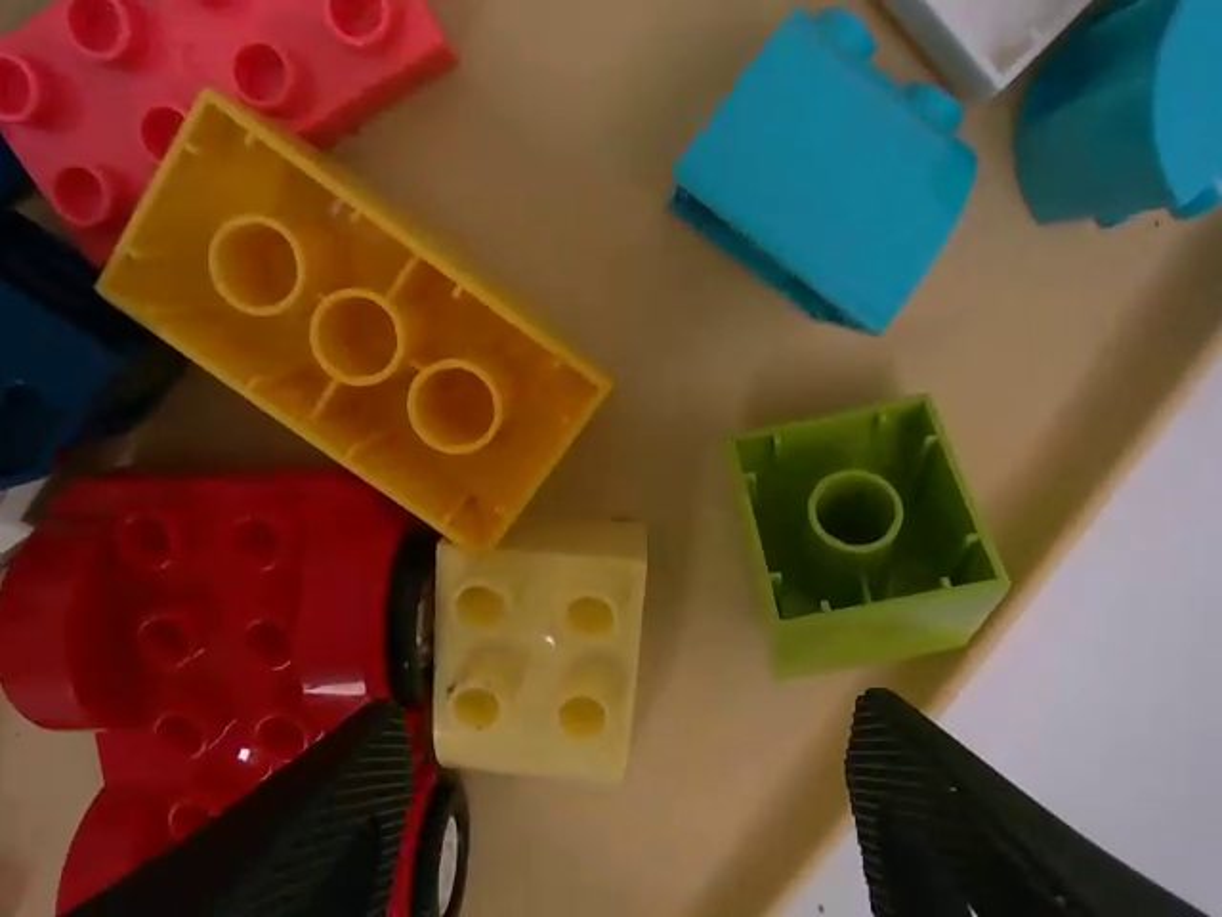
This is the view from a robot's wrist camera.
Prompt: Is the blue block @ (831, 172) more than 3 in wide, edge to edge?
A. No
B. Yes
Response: A.

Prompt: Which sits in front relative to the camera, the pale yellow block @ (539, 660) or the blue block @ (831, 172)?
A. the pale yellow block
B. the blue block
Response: B.

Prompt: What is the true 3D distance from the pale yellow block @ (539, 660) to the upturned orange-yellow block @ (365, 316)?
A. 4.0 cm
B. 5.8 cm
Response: B.

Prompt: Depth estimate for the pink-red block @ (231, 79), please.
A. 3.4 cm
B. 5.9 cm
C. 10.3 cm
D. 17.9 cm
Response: C.

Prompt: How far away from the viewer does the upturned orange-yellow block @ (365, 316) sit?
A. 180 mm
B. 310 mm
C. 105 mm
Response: C.

